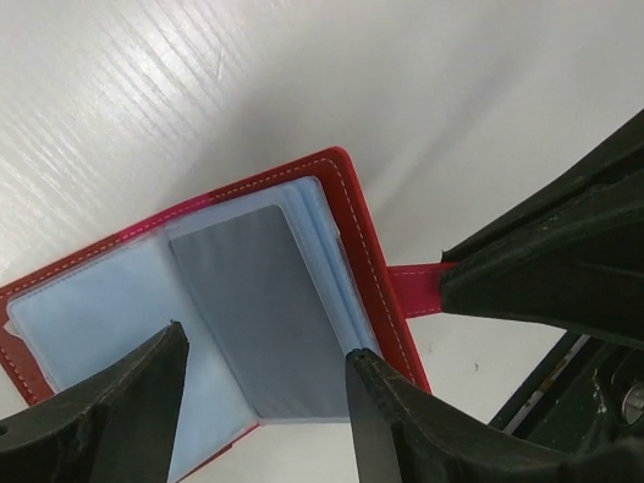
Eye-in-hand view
Compute the distance along the gripper's forward axis from the finger tips to the red card holder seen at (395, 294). Roughly is fine.
~19 mm
How far across, left or right, is the red card holder from the jaws? Roughly is fine.
right: 42 mm
